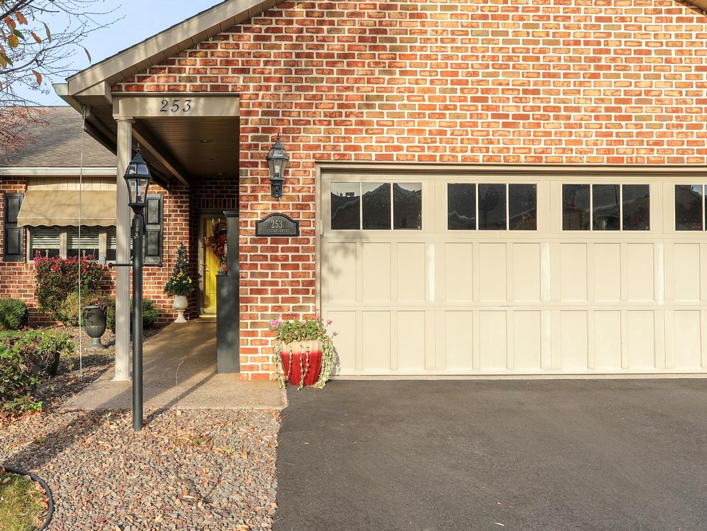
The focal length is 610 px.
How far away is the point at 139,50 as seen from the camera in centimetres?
701

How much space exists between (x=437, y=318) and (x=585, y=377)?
201 centimetres

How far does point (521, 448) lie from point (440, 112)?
163 inches

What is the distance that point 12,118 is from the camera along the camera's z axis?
14.9 m

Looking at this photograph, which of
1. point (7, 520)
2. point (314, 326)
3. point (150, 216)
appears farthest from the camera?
point (150, 216)

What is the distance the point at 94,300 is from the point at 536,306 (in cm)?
885

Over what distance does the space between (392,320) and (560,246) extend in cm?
235

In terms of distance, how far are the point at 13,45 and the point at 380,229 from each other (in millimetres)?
5173

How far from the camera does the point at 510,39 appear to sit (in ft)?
25.9

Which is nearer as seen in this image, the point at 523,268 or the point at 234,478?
the point at 234,478

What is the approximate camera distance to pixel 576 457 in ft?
17.7

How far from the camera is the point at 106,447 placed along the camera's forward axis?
5107 mm

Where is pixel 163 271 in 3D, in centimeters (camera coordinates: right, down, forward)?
(-445, 14, 1389)

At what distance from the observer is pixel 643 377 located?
8.35 m

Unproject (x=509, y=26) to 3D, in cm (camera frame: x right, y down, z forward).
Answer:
(191, -300, 790)

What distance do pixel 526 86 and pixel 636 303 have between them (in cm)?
311

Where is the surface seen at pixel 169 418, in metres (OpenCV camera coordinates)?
(-1.82, 1.50, 5.93)

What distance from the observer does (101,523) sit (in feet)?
12.4

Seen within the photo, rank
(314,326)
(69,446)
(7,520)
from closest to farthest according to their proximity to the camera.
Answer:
1. (7,520)
2. (69,446)
3. (314,326)

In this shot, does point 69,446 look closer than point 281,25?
Yes

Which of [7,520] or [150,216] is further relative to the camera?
[150,216]

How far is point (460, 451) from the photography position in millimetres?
5403

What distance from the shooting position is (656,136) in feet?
27.0
